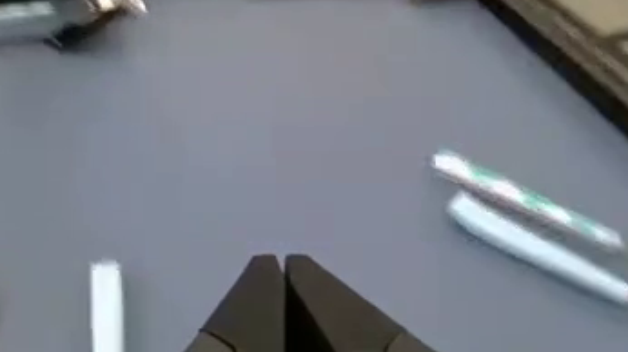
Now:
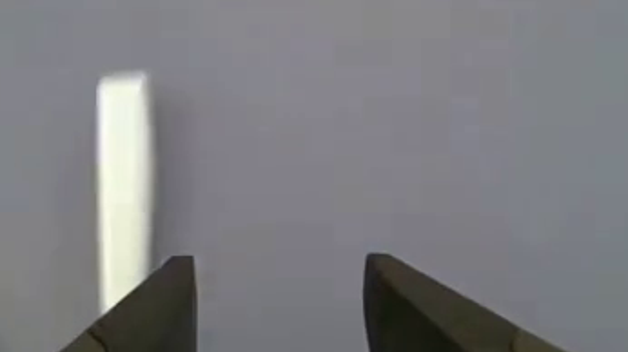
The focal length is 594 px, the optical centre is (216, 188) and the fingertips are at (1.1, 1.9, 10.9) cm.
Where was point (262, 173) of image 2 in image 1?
[186, 316]
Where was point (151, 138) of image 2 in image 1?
[122, 294]
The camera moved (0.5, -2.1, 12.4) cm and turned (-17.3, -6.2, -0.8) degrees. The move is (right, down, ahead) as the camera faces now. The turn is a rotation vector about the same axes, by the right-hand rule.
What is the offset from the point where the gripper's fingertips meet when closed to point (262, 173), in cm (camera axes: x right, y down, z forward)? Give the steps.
In image 1: (186, 316)
Lens distortion: small, but the shift is too small to rely on once the turn is undone
Depth by eye ≈ 16.2 cm
Right of the camera = (x - centre x) · depth / focal length = (262 - 216) · 16.2 / 594 = 1.3 cm
Down from the camera = (y - centre y) · depth / focal length = (173 - 188) · 16.2 / 594 = -0.4 cm
From the fingertips = (right, down, depth) - fingertips = (1.3, -0.4, 16.2) - (1.1, 1.9, 10.9) = (0.2, -2.3, 5.3) cm
Would the fingertips close on that exact spot? no
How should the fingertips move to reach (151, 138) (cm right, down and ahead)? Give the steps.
In image 1: (122, 294)
Lens distortion: small
With the camera's turn undone = (122, 294) rotated by (17.3, 6.2, 0.8) degrees = (188, 112)
Parallax in x = 188 - 151 = 37 px
Pixels from centre = 188 - 216 = -28 px
Depth = (focal length · move right - pixels from centre · move ahead) / parallax = (594 · 0.5 - (-28) · 12.4) / 37 = (297 - (-347.2)) / 37 = 644.2 / 37 = 17.4 cm
Right of the camera = (x - centre x) · depth / focal length = (151 - 216) · 17.4 / 594 = -1.9 cm
Down from the camera = (y - centre y) · depth / focal length = (138 - 188) · 17.4 / 594 = -1.5 cm
From the fingertips = (right, down, depth) - fingertips = (-1.9, -1.5, 17.4) - (1.1, 1.9, 10.9) = (-3.0, -3.4, 6.5) cm
Would the fingertips close on that exact spot? no
